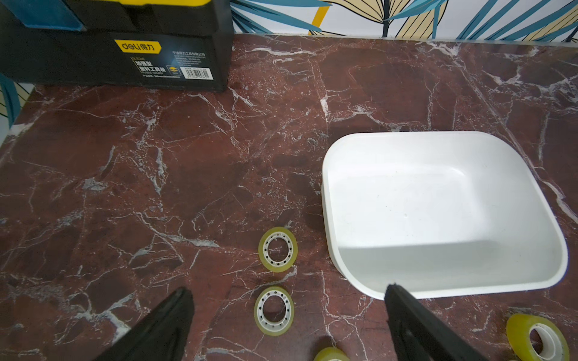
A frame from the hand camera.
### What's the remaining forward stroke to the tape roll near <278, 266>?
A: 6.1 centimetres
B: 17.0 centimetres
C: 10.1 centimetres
C

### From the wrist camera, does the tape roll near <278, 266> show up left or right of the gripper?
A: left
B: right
A

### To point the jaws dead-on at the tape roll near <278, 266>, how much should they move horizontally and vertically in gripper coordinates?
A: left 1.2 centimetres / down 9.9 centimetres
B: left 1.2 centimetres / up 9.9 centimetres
A

